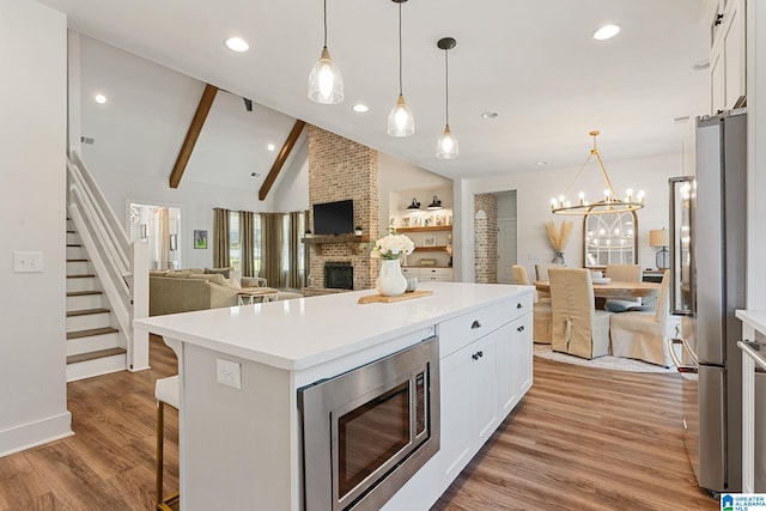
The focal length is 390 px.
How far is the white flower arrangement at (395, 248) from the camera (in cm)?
217.0
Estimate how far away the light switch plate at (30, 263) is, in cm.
232.7
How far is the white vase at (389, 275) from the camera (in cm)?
221.5
